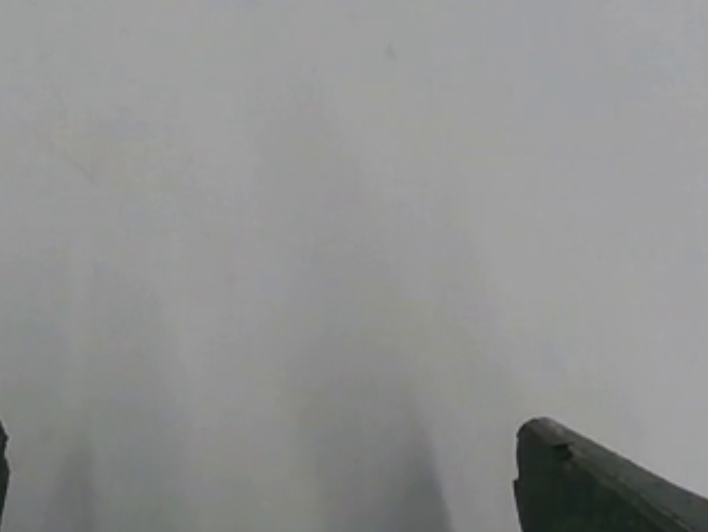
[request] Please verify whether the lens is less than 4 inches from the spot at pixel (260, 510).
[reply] no
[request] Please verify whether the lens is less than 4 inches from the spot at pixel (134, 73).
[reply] no
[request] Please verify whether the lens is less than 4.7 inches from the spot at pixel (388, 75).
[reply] no
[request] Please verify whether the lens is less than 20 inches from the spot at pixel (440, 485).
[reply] yes
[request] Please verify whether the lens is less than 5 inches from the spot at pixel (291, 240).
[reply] no
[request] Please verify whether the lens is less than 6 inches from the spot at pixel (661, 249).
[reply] no
